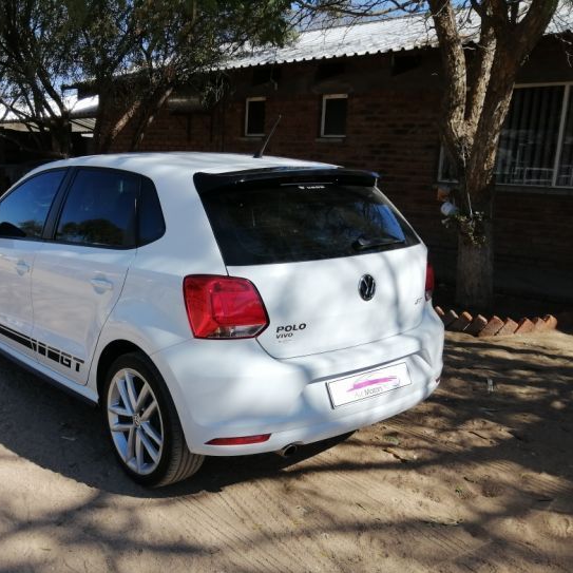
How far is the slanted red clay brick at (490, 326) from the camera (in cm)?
634.8
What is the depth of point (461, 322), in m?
6.52
